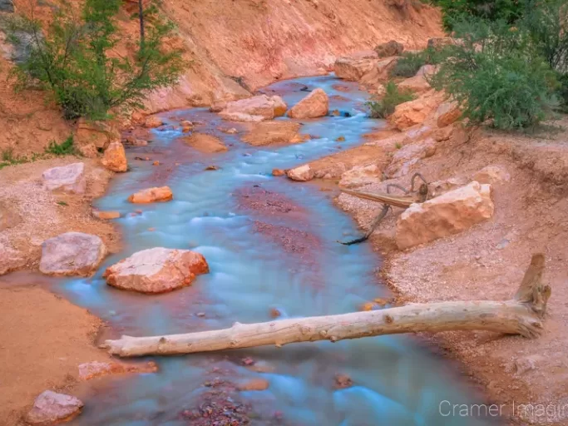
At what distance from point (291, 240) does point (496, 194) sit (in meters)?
2.73

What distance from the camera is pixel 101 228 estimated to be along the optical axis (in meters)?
8.30

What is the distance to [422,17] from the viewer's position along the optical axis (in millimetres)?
36904

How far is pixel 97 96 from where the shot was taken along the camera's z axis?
11.9 m

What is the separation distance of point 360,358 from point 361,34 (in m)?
27.6

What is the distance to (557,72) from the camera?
9798mm

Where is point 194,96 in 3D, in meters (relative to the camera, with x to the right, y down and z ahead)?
(-2.66, -3.45, 17.39)

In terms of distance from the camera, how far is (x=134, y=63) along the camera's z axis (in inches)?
592

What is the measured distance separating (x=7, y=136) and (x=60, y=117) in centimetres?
125

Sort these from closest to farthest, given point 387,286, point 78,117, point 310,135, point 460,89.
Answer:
point 387,286, point 460,89, point 78,117, point 310,135

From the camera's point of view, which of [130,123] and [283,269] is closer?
[283,269]

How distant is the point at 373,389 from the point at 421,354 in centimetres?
70

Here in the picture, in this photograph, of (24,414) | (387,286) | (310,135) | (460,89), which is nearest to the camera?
(24,414)

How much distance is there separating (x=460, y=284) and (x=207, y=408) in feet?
10.5

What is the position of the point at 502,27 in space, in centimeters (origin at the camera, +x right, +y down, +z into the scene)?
(403, -341, 1096)

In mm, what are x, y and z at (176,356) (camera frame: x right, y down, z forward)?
(-985, 1316, 5395)

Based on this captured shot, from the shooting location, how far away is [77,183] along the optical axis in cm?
946

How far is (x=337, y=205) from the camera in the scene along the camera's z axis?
9.57 m

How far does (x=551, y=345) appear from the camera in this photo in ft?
16.8

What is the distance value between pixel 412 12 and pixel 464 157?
2987 centimetres

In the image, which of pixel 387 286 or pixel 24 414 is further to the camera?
pixel 387 286

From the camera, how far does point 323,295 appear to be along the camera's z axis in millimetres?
6698

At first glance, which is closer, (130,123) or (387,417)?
(387,417)
